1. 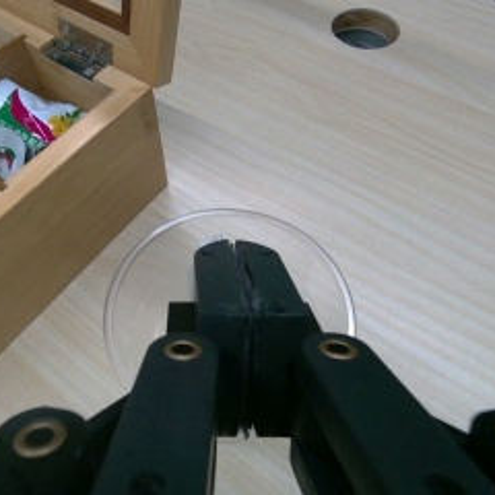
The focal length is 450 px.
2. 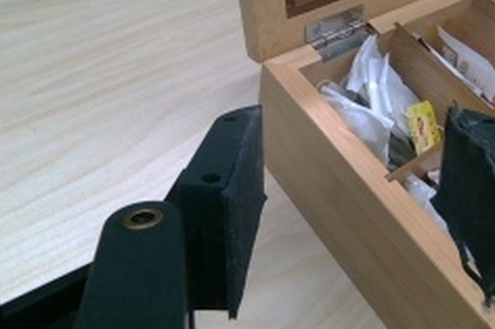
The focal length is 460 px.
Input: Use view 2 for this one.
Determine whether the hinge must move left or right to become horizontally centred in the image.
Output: left
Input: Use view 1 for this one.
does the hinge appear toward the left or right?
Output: left
